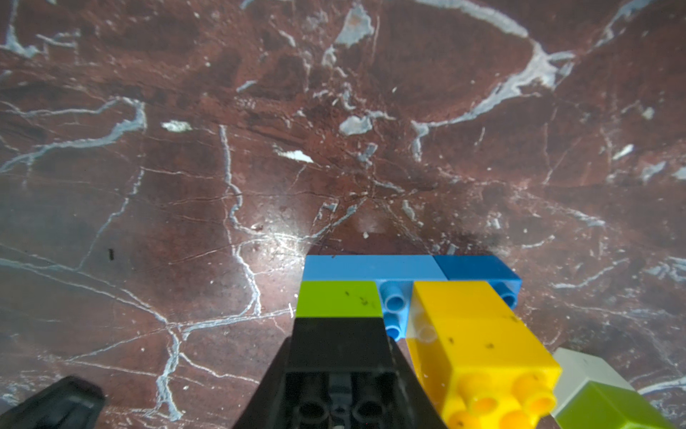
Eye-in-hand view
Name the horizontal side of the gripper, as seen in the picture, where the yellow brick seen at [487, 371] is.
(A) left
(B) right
B
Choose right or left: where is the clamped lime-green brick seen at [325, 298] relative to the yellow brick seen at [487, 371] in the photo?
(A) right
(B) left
B
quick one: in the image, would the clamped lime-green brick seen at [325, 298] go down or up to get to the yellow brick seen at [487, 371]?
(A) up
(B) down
B
